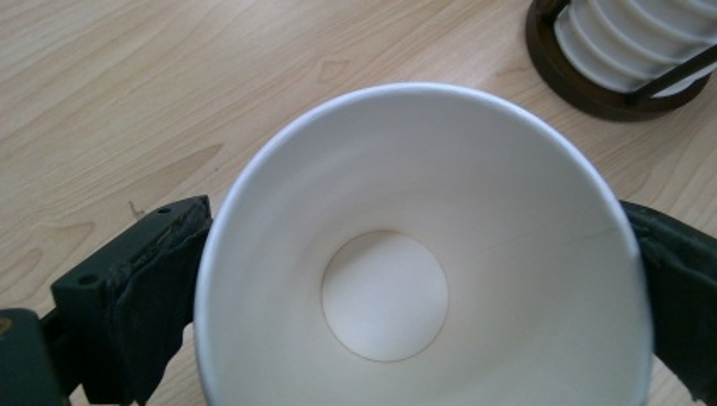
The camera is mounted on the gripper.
The camera is separated from the point at 621,49 by 17.7 cm.
The point at 355,80 appears at a camera distance of 20.6 cm.
The depth of the point at 169,181 is 18.4 cm.
In camera coordinates, the point at 159,166 has a depth of 18.6 cm.
The point at 44,88 lies at roughly 19.3 cm from the camera.
The point at 607,146 appears at a camera distance of 20.6 cm.
